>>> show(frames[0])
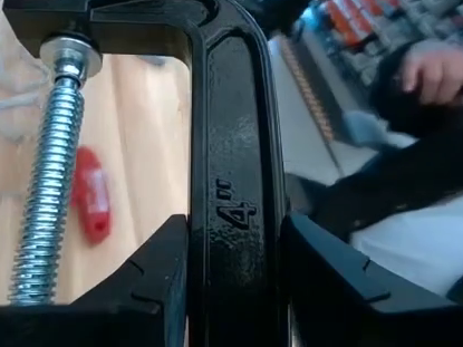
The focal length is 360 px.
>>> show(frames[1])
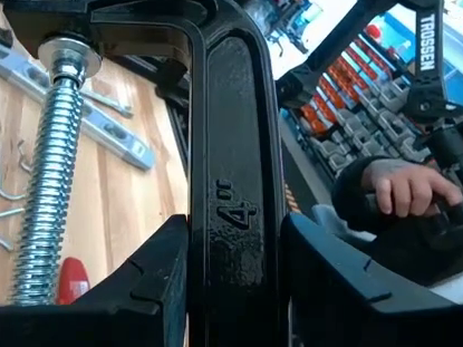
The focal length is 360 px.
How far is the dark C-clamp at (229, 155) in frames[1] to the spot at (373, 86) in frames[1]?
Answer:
Straight line: 3.655 m.
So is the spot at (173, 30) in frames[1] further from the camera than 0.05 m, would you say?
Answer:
Yes
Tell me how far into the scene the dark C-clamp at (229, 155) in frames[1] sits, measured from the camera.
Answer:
Looks like 0.106 m.
